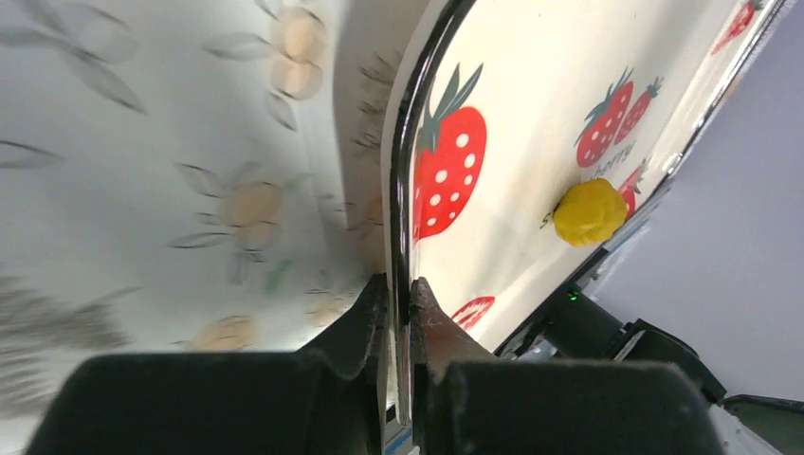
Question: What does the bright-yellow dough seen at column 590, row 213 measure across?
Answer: approx. 3.9 centimeters

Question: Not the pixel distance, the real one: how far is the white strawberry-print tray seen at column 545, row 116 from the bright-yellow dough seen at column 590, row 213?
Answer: approx. 8.6 centimeters

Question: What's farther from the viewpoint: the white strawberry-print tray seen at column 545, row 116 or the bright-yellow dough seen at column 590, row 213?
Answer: the bright-yellow dough

